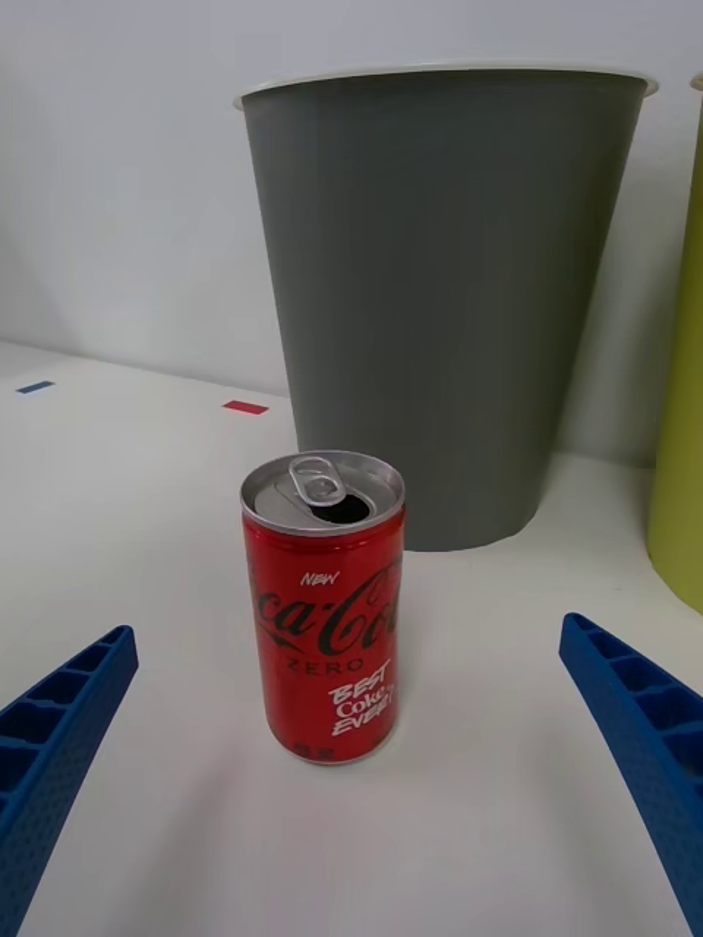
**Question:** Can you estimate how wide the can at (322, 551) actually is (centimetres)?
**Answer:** 4.6 cm

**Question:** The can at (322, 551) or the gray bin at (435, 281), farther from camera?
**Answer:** the gray bin

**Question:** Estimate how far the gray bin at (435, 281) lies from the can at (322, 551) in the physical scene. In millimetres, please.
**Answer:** 143 mm

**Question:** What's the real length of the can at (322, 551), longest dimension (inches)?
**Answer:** 4.4 in

